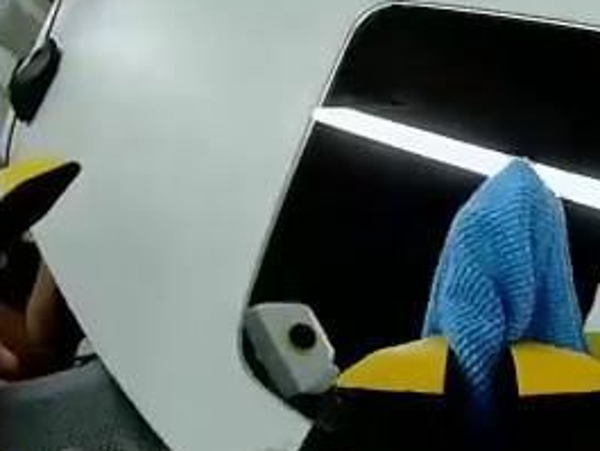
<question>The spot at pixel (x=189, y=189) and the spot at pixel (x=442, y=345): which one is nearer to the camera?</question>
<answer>The spot at pixel (x=442, y=345)</answer>
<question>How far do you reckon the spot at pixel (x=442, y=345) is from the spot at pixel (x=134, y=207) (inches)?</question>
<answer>8.7 inches</answer>
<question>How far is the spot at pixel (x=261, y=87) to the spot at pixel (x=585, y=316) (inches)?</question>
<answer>6.7 inches</answer>
